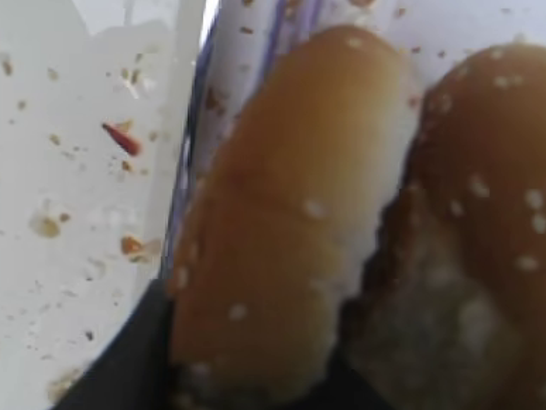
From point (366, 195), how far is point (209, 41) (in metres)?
0.085

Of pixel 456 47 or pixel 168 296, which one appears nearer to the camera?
pixel 168 296

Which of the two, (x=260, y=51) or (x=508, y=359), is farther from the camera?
(x=260, y=51)

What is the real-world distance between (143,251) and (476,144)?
10.3 cm

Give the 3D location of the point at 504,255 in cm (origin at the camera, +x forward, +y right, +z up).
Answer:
(9.9, 3.2, -0.7)

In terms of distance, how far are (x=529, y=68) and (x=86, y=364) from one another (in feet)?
0.481

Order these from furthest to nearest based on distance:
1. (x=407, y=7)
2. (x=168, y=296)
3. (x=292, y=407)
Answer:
(x=407, y=7), (x=168, y=296), (x=292, y=407)

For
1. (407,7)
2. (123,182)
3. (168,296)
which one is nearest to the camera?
(168,296)

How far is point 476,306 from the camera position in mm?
102

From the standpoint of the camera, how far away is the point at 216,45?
0.159m

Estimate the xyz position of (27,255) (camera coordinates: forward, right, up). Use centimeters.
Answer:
(18.5, -6.6, -1.4)

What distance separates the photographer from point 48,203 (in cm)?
17.7

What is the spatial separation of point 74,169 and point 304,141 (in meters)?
0.102

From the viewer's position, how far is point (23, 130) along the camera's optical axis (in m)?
0.168

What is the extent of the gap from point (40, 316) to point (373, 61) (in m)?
0.138

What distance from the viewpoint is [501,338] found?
100 millimetres

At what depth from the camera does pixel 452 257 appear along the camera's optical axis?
105 millimetres

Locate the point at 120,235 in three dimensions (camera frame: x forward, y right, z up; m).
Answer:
(0.181, -0.040, -0.008)

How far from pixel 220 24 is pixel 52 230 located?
7.1cm

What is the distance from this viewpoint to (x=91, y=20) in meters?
0.156

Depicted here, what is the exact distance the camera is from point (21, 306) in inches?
7.55

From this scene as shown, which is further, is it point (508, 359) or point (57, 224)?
point (57, 224)

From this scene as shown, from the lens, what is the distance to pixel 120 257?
0.184 meters
